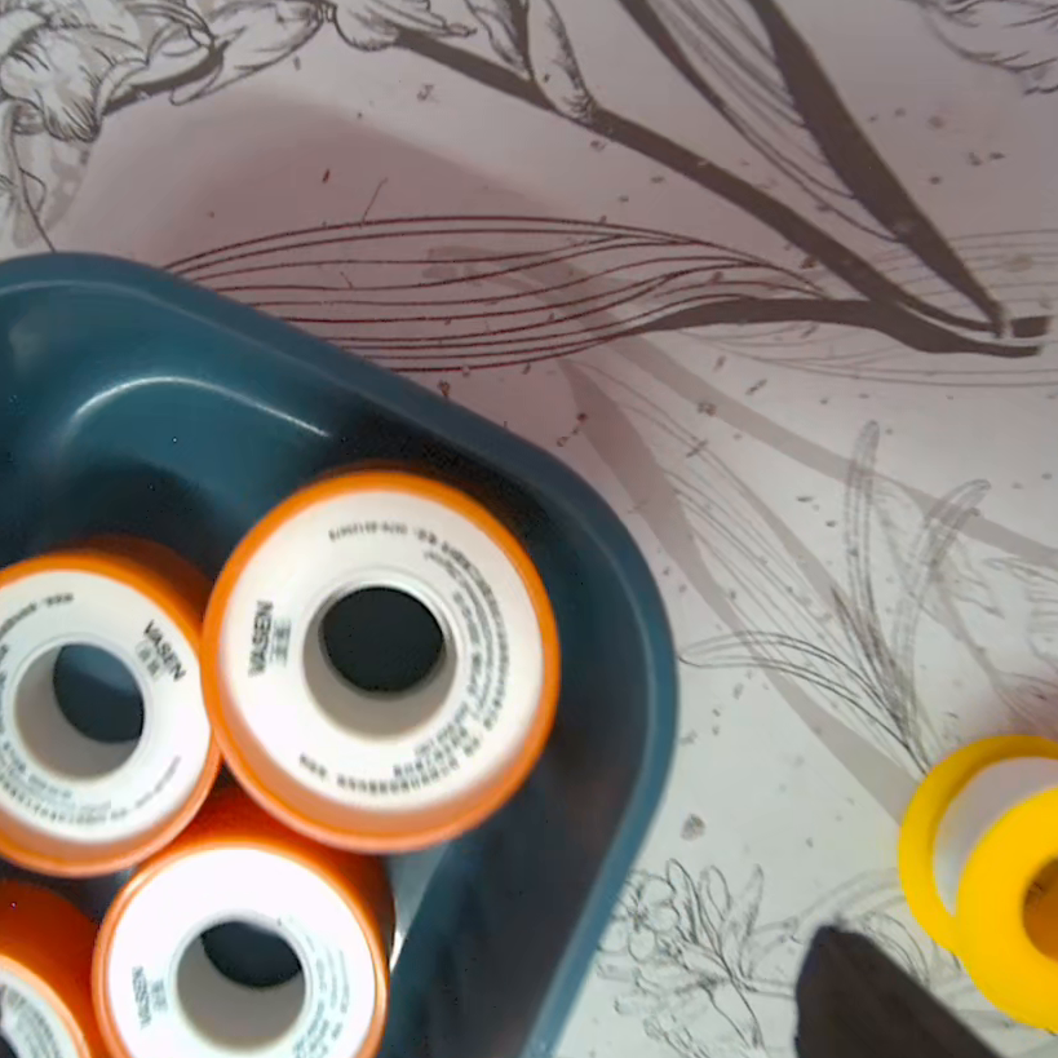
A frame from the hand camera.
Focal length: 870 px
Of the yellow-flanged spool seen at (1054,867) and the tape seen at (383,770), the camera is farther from the yellow-flanged spool.
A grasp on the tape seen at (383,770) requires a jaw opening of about 70 mm.
